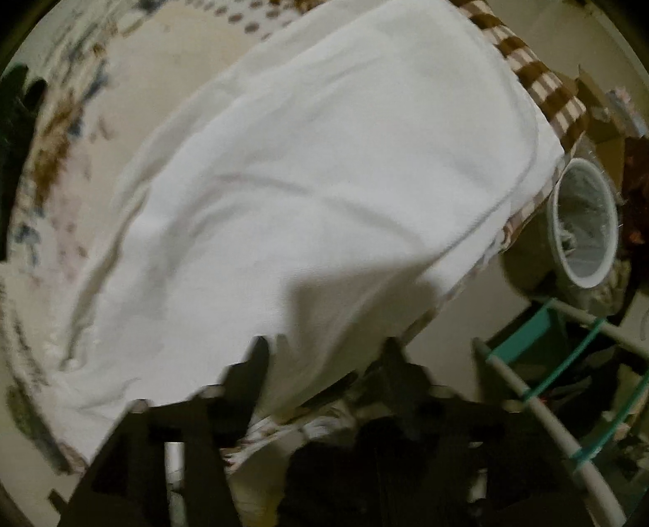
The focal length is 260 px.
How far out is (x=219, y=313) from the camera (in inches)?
5.68

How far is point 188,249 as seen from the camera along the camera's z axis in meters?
0.14

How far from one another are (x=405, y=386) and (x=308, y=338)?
0.08 metres

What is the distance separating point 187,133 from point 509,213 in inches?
7.83

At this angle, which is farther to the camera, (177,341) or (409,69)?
(177,341)

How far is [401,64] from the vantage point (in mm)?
113

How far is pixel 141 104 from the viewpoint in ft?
0.40

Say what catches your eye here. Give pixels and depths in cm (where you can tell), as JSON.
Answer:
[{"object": "white bin", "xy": [584, 223]}, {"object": "pants", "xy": [311, 182], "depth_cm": 12.7}, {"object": "white-and-teal rack", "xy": [576, 389]}]

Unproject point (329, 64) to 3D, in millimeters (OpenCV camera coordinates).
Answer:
(3, -114, 112)

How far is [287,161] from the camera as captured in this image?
124mm

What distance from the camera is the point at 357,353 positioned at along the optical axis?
5.91 inches

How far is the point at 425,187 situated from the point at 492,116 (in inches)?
2.85

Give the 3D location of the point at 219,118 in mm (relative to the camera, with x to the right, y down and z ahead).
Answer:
(-60, -84, 120)

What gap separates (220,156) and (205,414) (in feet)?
0.41

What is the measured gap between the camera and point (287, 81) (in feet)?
0.38

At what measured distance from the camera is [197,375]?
0.495 ft
